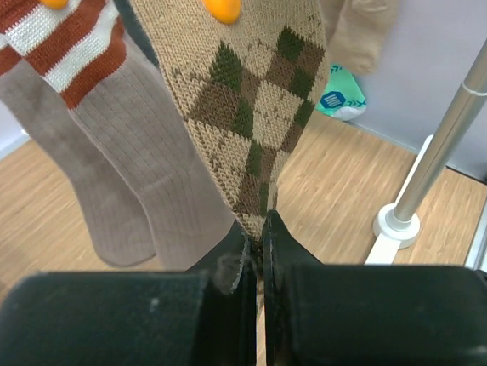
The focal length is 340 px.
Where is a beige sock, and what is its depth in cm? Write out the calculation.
Pixel: (371, 2)
Edges: (341, 9), (391, 26)
Apparent size = sqrt((391 - 341)^2 + (26 - 9)^2) = 53 px
Physical size ≈ 7.4 cm
Depth = focal length * physical size / apparent size = 340 * 7.4 / 53 = 47.5 cm
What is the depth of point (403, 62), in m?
0.517
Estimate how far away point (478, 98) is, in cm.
26.4
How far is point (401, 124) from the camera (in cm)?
59.4
